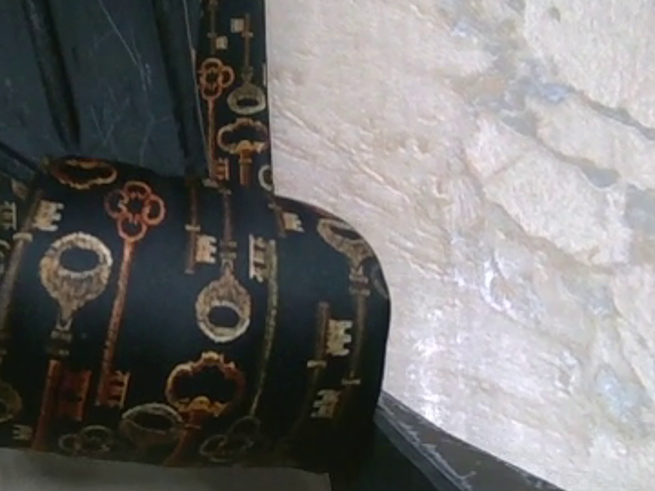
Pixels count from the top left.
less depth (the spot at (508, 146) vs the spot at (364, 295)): The spot at (364, 295)
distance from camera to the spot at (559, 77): 21.5 centimetres
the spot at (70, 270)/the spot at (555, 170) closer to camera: The spot at (70, 270)
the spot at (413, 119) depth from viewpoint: 20.0 centimetres
